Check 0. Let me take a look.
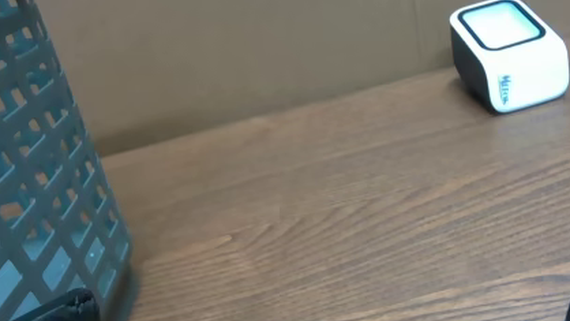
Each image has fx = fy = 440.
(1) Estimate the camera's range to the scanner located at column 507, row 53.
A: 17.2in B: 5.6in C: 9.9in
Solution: A
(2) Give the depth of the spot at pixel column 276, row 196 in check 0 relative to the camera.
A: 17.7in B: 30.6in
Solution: A
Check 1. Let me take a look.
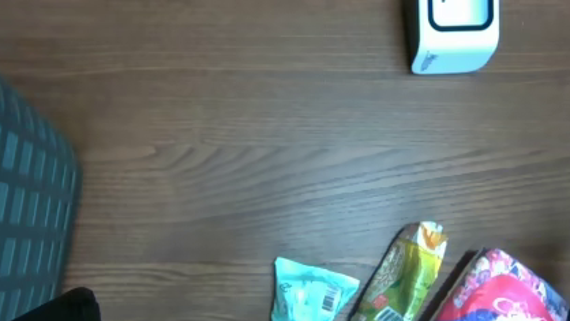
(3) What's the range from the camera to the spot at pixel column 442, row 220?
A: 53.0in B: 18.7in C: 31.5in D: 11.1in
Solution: B
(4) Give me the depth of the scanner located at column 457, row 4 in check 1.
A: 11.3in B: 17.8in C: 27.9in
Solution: B
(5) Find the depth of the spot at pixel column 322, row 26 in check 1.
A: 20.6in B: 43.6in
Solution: A
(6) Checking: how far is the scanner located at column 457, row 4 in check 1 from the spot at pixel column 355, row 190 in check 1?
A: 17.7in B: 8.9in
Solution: B
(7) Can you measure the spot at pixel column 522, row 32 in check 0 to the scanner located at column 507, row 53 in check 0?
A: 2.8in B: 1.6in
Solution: B
